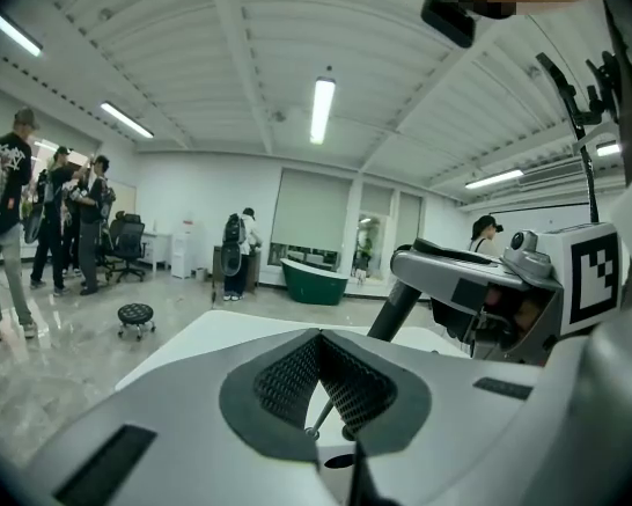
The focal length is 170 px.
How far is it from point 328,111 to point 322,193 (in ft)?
6.625

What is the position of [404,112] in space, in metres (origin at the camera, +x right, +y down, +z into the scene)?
(1.110, -1.744, 1.676)

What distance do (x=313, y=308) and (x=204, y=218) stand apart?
2.879m

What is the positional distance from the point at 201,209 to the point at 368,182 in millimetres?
3705

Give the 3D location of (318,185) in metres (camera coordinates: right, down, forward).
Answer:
(0.062, -1.456, 3.631)

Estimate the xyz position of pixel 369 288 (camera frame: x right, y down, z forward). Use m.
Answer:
(1.180, 0.795, 3.731)

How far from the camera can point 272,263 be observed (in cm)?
363.2

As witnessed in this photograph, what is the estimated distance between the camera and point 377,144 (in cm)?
251.1

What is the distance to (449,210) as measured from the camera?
12.746 feet

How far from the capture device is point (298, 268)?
2892mm

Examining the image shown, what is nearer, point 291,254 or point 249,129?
point 249,129

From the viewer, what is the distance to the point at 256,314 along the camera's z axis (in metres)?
2.243

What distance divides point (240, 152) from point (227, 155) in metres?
0.409

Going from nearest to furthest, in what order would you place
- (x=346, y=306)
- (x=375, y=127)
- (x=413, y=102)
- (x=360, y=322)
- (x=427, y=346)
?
(x=427, y=346)
(x=413, y=102)
(x=375, y=127)
(x=360, y=322)
(x=346, y=306)

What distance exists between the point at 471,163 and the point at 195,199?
5.417 metres

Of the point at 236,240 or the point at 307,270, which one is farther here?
the point at 307,270

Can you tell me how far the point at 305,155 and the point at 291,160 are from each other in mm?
373

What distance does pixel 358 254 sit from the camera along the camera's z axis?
12.457 ft

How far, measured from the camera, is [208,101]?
1.847 metres

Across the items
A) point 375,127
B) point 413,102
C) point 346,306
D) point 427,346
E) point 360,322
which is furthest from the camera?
point 346,306

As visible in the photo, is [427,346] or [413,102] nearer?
[427,346]

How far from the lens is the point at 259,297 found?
9.527 feet

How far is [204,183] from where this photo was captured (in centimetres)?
325.6
